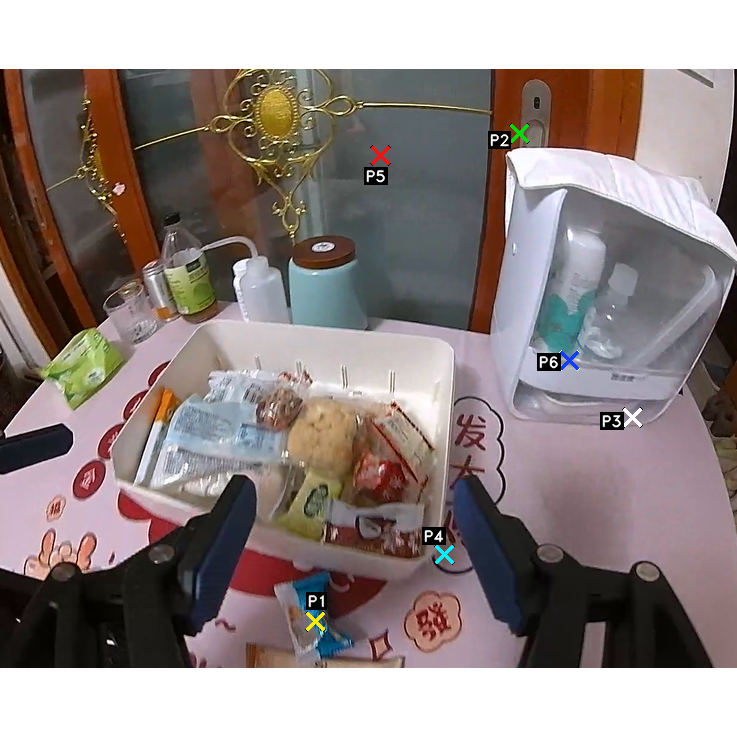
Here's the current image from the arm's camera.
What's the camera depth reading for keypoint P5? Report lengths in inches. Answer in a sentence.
From where the picture was taken, keypoint P5 is about 17.1 in away.

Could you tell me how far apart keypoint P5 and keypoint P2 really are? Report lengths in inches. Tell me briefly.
From keypoint P5 to keypoint P2 it is 7.4 in.

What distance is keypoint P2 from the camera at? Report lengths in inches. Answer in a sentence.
Seen from the camera, keypoint P2 lies at a depth of 13.9 in.

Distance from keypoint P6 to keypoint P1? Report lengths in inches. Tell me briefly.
From keypoint P1 to keypoint P6 it is 12.9 in.

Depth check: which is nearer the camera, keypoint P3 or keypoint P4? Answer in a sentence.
Between keypoint P3 and keypoint P4, the one that comes first in depth is keypoint P4.

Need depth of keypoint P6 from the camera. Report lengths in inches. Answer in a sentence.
In this image, the depth of keypoint P6 is roughly 12.6 in.

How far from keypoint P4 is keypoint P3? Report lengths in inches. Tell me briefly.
From keypoint P3 to keypoint P4 it is 11.8 in.

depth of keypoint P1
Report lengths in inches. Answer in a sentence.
The camera's distance to keypoint P1 comes out to 9.2 in.

